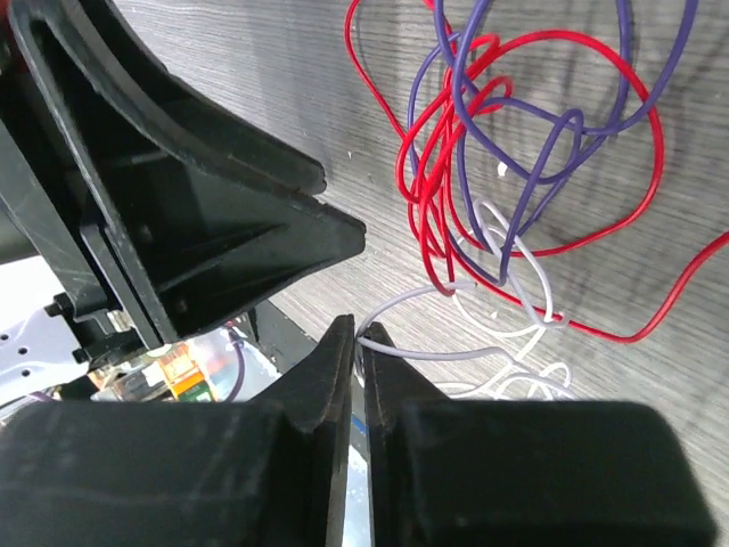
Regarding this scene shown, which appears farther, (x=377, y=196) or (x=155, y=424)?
(x=377, y=196)

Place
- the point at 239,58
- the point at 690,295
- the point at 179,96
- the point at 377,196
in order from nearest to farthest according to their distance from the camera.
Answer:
the point at 690,295 → the point at 179,96 → the point at 377,196 → the point at 239,58

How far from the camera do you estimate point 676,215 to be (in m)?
0.110

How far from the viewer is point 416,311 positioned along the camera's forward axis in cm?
22.1

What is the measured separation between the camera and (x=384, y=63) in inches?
6.32

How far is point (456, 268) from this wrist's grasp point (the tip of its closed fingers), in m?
0.055

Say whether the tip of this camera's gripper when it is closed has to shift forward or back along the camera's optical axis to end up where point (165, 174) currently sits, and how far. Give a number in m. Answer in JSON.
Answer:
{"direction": "back", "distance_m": 0.020}

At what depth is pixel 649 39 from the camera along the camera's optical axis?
0.320 ft

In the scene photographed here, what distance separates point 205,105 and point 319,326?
18.8cm

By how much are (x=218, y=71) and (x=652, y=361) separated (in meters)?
0.261

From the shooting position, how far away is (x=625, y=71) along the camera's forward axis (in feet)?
0.326

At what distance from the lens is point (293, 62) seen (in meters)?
0.202

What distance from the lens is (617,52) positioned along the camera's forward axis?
4.08 inches

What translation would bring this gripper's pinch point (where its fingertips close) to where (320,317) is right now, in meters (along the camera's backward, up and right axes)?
(-0.170, -0.014, -0.030)

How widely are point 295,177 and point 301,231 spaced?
0.199ft

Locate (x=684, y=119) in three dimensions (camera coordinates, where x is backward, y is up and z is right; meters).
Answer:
(-0.100, 0.035, 0.072)

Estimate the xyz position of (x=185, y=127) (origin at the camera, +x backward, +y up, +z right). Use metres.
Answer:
(-0.178, 0.059, -0.073)

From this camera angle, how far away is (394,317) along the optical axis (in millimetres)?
240

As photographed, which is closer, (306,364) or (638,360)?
(306,364)

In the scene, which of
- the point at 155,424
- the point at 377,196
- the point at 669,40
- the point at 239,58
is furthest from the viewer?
the point at 239,58

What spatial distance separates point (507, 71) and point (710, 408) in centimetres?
11.3

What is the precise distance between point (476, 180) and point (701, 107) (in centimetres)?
6.7

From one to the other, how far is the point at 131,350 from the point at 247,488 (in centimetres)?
42.2

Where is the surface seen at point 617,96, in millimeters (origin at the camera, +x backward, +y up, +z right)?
(-107, 43, 61)

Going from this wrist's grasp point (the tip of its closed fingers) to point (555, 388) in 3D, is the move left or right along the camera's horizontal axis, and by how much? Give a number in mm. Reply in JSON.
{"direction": "right", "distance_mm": 71}

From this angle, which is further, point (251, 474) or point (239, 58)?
point (239, 58)

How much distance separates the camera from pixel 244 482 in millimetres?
39
